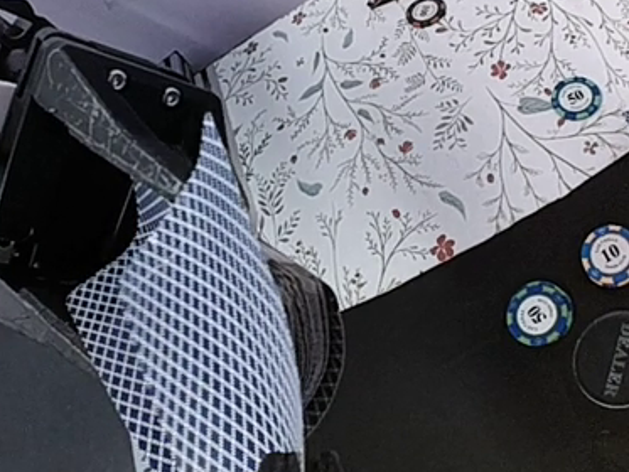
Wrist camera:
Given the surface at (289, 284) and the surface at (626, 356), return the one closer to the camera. The surface at (289, 284)
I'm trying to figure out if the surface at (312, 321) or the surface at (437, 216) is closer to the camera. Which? The surface at (312, 321)
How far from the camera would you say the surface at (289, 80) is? About 56.6 cm
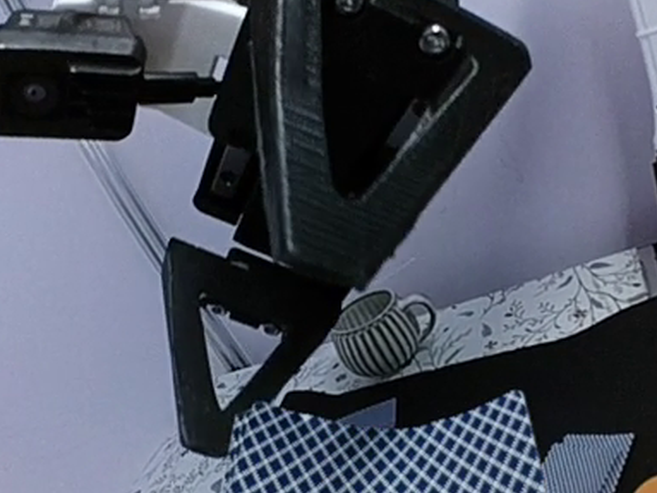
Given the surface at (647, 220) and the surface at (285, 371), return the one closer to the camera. The surface at (285, 371)
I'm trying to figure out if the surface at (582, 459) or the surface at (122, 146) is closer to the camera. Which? The surface at (582, 459)
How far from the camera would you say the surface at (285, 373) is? About 18.9 cm
